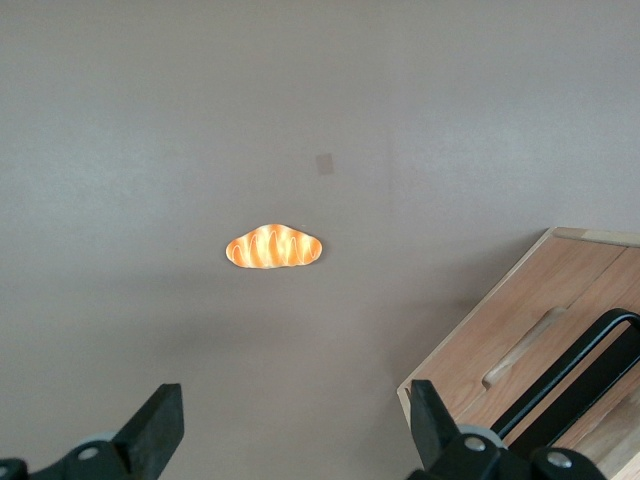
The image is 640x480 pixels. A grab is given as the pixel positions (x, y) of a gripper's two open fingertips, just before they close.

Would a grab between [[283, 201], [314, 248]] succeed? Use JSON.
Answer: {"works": false, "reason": "finger_hits_object"}

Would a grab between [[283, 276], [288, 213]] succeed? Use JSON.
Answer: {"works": true}

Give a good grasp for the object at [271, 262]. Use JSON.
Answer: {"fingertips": [[274, 217], [276, 272]]}

